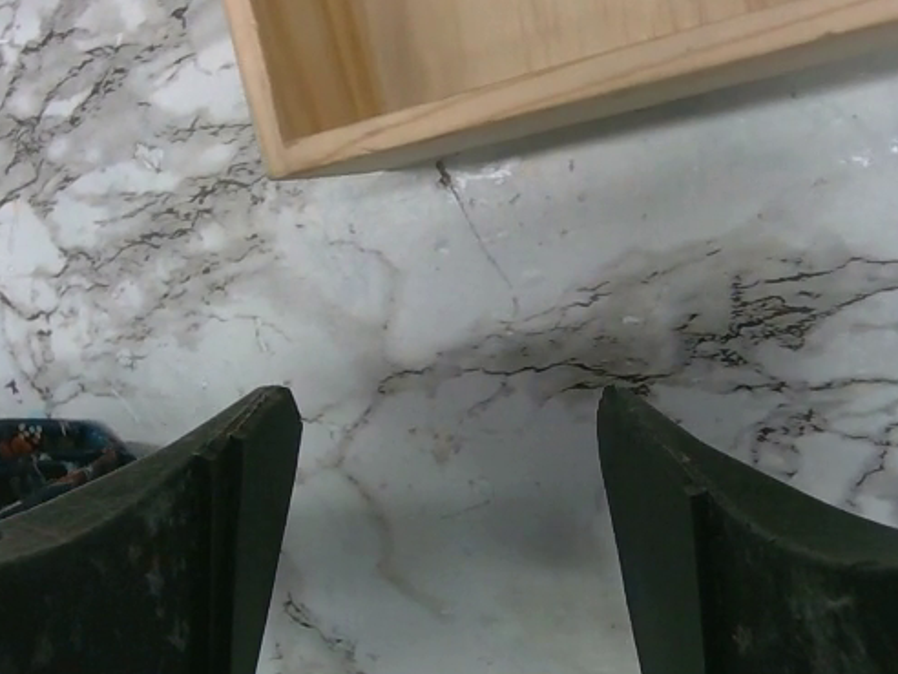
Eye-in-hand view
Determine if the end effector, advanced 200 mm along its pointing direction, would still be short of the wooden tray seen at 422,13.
No
